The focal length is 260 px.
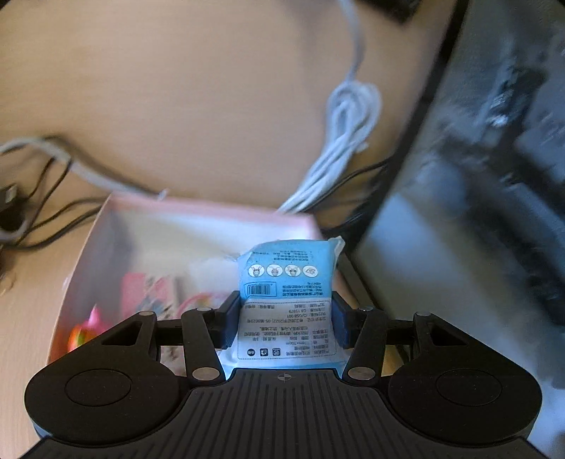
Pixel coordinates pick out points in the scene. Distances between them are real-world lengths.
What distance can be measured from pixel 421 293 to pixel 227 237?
19.2cm

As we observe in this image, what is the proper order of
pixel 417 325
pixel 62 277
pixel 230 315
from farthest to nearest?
pixel 62 277, pixel 230 315, pixel 417 325

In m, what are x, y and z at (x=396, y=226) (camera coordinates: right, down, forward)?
(0.111, -0.007, 0.249)

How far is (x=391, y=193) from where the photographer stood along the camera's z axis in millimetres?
254

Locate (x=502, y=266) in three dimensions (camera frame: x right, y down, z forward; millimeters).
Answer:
(174, 26, 159)

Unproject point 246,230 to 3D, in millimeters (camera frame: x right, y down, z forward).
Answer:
(-38, -3, 258)

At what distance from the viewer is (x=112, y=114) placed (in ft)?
0.66

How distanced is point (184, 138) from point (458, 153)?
0.29 m

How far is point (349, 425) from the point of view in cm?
4.4

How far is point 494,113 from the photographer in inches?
7.37

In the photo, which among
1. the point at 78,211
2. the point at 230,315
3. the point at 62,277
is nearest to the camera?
the point at 230,315

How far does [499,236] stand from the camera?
7.09 inches

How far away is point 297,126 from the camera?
27.6 cm

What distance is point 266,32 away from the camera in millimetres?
199

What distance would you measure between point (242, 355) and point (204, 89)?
9.06 inches

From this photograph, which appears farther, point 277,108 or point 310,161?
point 310,161

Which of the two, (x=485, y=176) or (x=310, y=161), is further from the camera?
(x=310, y=161)

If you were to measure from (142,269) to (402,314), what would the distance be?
0.25 meters

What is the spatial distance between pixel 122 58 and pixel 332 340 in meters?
0.28

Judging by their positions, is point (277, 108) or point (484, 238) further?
point (277, 108)

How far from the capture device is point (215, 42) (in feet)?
0.63

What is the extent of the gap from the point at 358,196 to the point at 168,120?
0.814ft

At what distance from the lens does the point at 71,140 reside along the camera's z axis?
0.645ft
